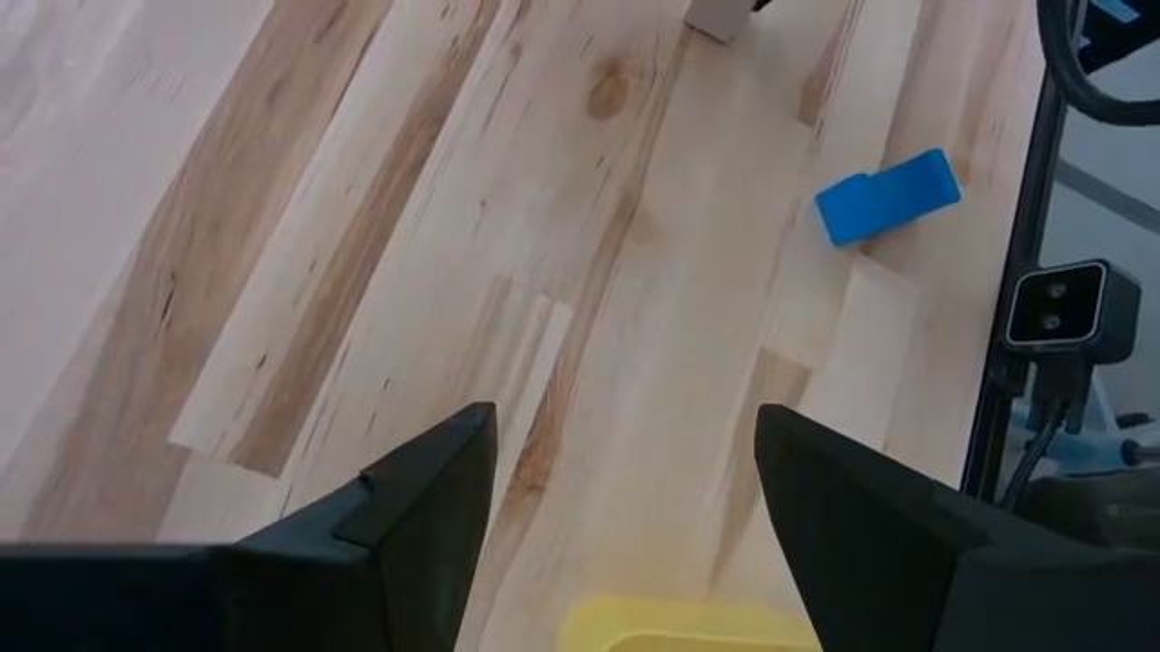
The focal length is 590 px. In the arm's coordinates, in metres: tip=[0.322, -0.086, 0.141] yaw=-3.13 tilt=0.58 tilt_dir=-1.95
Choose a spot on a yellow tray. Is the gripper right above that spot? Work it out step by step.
Yellow tray: pixel (613, 625)
Going straight down, the gripper lands at: (524, 436)
Gap right in the image ≈ 0.034 m
Gap up in the image ≈ -0.074 m
Image right, in the arm's axes = (cos(yaw), sin(yaw)) = (cos(-3.13), sin(-3.13)) = (-1.000, -0.012)
Image up, in the arm's axes = (-sin(yaw), cos(yaw)) = (0.012, -1.000)
Move = gap right × image right + gap up × image up = 0.034 × (-1.000, -0.012) + (-0.074) × (0.012, -1.000) = (-0.035, 0.074) m
Goal = tip + move = (0.322, -0.086) + (-0.035, 0.074) = (0.287, -0.012) m
Length of the move = √((-0.035)² + 0.074²) = 0.082 m
Lined up (within 0.02 m)? 0.082 ≥ 0.02, so no
